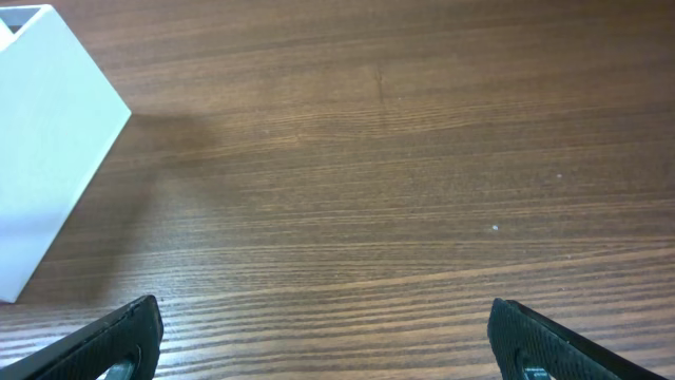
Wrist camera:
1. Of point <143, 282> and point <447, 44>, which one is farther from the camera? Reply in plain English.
It would be point <447, 44>.
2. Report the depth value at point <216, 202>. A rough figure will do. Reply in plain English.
26 centimeters from the camera.
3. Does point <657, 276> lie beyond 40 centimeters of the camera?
no
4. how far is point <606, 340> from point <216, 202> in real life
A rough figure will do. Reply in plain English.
Roughly 25 centimeters.
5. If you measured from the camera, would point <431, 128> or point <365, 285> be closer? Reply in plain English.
Point <365, 285> is nearer.
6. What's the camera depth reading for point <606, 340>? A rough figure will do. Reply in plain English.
That's 18 centimeters.
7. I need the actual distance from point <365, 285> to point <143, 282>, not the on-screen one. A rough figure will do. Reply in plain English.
14 centimeters
